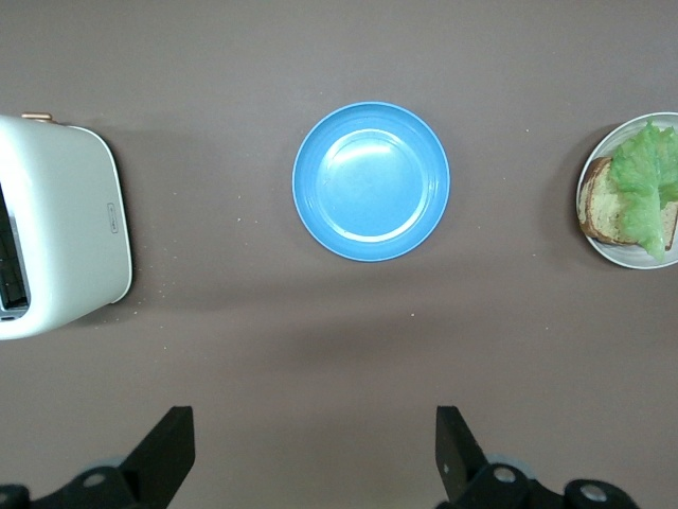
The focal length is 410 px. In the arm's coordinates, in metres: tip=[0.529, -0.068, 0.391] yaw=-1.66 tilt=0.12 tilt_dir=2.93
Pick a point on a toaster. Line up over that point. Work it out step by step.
Toaster: pixel (65, 239)
Going straight down, the gripper lands at: (338, 246)
Error right in the image ≈ -0.276 m
Error up in the image ≈ 0.035 m
Image right, in the arm's axes = (cos(yaw), sin(yaw)) = (cos(-1.66), sin(-1.66)) = (-0.089, -0.996)
Image up, in the arm's axes = (-sin(yaw), cos(yaw)) = (0.996, -0.089)
Move = error right × image right + error up × image up = -0.276 × (-0.089, -0.996) + 0.035 × (0.996, -0.089) = (0.059, 0.272) m
Goal = tip + move = (0.529, -0.068) + (0.059, 0.272) = (0.588, 0.204) m
Length of the move = √(0.059² + 0.272²) = 0.278 m
Lined up before moving (within 0.02 m)? 0.278 ≥ 0.02, so no
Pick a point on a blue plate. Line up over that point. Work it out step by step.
Blue plate: pixel (371, 177)
Going straight down, the gripper lands at: (338, 246)
Error right in the image ≈ 0.043 m
Error up in the image ≈ 0.087 m
Image right, in the arm's axes = (cos(yaw), sin(yaw)) = (cos(-1.66), sin(-1.66)) = (-0.089, -0.996)
Image up, in the arm's axes = (-sin(yaw), cos(yaw)) = (0.996, -0.089)
Move = error right × image right + error up × image up = 0.043 × (-0.089, -0.996) + 0.087 × (0.996, -0.089) = (0.083, -0.051) m
Goal = tip + move = (0.529, -0.068) + (0.083, -0.051) = (0.612, -0.119) m
Length of the move = √(0.083² + (-0.051)²) = 0.097 m
Lined up before moving (within 0.02 m)? 0.097 ≥ 0.02, so no
